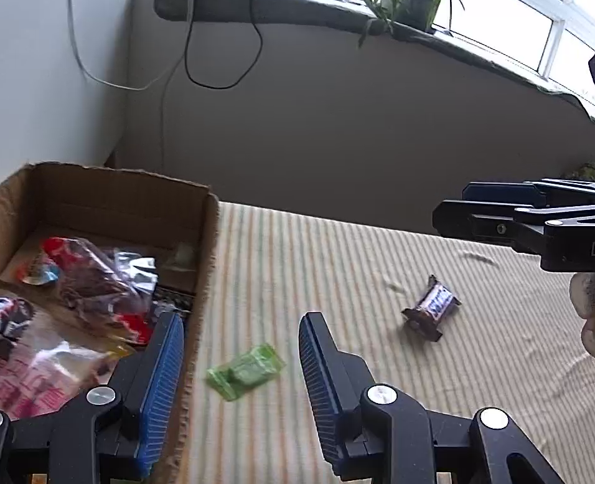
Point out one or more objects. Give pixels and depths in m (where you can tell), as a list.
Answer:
- windowsill [311, 10]: 0.597 m
- green candy [246, 371]: 0.238 m
- open cardboard box [208, 246]: 0.249 m
- red clear bag [99, 284]

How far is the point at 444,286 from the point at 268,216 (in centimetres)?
18.4

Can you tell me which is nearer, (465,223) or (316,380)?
(316,380)

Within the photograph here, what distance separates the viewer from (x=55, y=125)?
379 mm

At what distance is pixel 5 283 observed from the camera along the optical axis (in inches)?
8.82

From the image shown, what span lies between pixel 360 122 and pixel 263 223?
0.459m

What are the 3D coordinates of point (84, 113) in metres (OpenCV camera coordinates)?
(-0.303, -0.185, 0.467)

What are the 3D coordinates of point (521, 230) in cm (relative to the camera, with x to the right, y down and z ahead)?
(10.2, -0.4, 15.3)

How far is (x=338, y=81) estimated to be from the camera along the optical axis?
0.681 m

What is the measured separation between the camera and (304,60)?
25.62 inches

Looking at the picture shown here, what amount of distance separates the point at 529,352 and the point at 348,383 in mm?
333

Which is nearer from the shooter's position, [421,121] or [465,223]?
[465,223]

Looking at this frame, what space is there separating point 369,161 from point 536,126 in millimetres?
452

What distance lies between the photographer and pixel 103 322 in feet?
0.618

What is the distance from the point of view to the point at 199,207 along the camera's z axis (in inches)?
11.29

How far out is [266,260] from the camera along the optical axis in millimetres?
330

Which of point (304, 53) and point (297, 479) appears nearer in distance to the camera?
point (297, 479)

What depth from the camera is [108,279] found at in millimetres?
189
